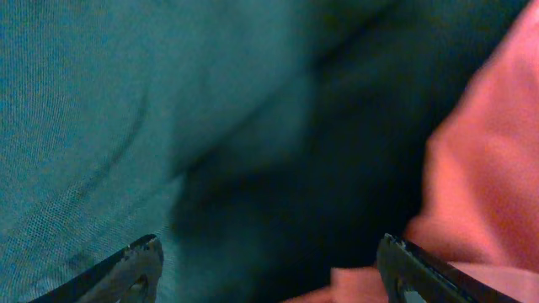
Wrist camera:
Euclidean distance to the red cloth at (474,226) from fingertips - 82 millimeters
